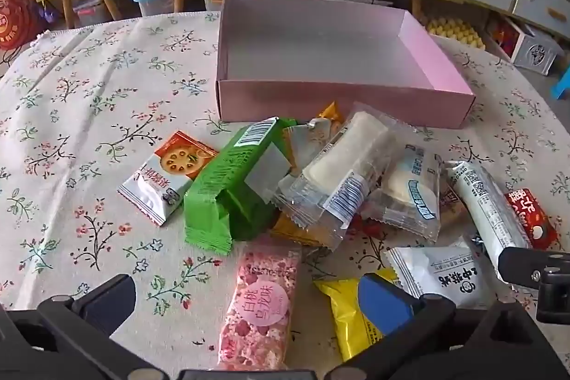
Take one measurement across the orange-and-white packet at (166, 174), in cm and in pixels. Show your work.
True size ≈ 7.2 cm
Edges: (138, 208), (196, 141)
Size in the image = √((196 − 138)² + (208 − 141)²) = 89 px
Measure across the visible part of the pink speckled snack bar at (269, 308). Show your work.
True size ≈ 3.5 cm
Edges: (230, 302), (291, 312)
Size in the image = √((291 − 230)² + (312 − 302)²) = 62 px
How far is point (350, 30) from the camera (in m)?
0.417
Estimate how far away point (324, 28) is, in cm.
41.7
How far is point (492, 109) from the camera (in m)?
0.333
